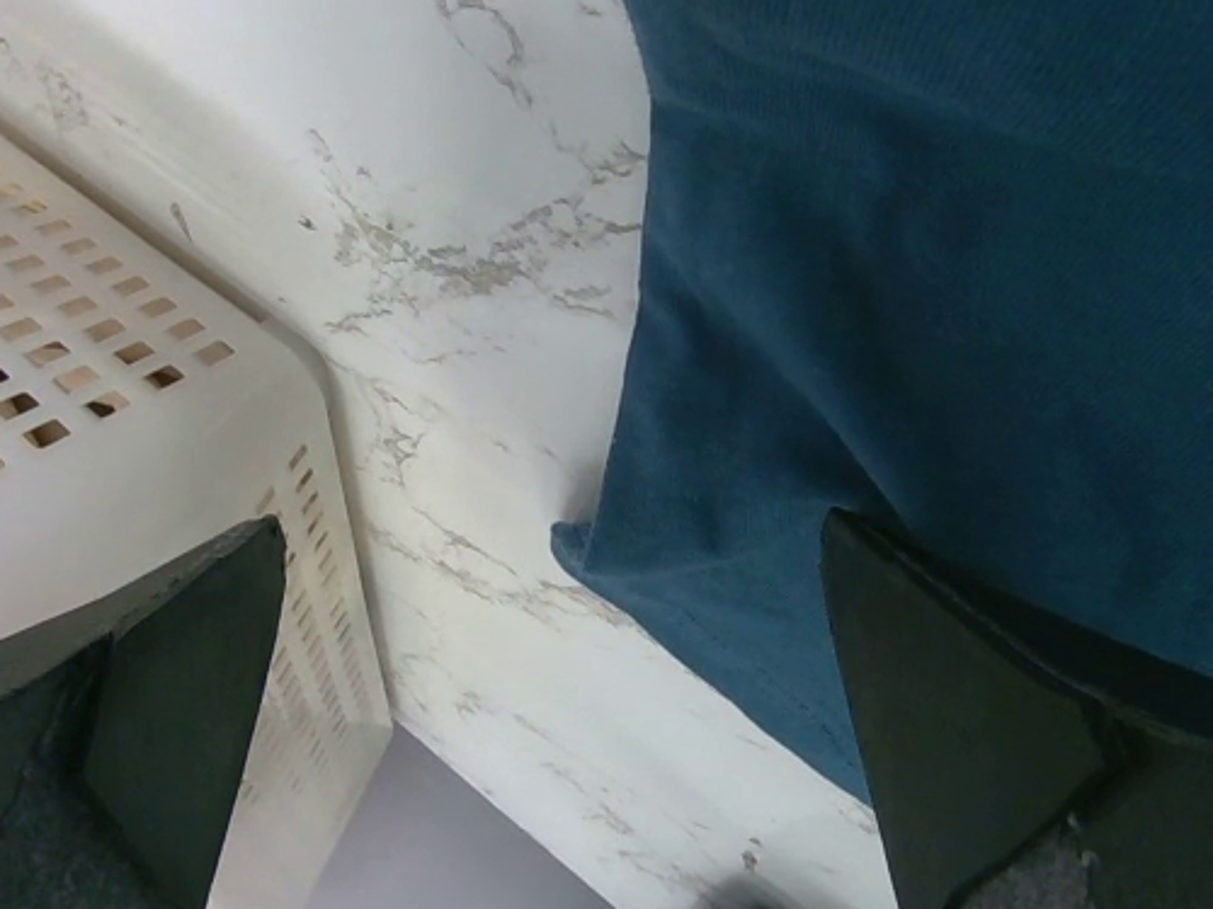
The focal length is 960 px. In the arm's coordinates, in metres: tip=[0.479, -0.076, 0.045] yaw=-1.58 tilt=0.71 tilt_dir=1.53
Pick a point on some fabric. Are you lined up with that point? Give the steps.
Fabric: pixel (981, 275)
Spot straight below the gripper: (649, 434)
Gap right in the picture ≈ 0.040 m
Gap up in the picture ≈ 0.054 m
Picture right, in the arm's axes = (cos(yaw), sin(yaw)) = (cos(-1.58), sin(-1.58)) = (-0.009, -1.000)
Picture up, in the arm's axes = (-sin(yaw), cos(yaw)) = (1.000, -0.009)
Move = gap right · picture right + gap up · picture up = 0.040 · (-0.009, -1.000) + 0.054 · (1.000, -0.009) = (0.054, -0.040) m
Target = tip + move = (0.479, -0.076) + (0.054, -0.040) = (0.533, -0.116) m
Length of the move = √(0.054² + (-0.040)²) = 0.067 m
Lined up (within 0.02 m)? 0.067 ≥ 0.02, so no
